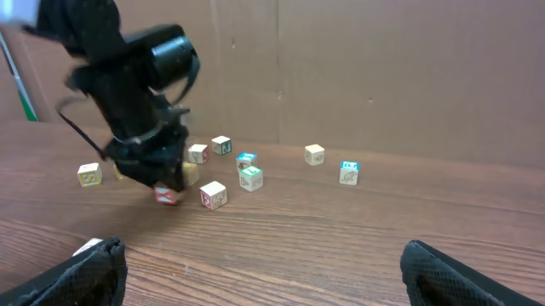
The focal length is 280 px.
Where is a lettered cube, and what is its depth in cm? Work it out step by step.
Location: (89, 173)
Edge pixels: (79, 176), (101, 172)
Size in the image = sqrt((101 - 79)^2 + (176 - 172)^2) = 22 px
True size: about 3.8 cm
Depth = focal length * true size / size in the image = 280 * 3.8 / 22 = 48.4 cm
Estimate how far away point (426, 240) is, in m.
0.353
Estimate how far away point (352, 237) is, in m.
0.361
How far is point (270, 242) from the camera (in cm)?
35.6
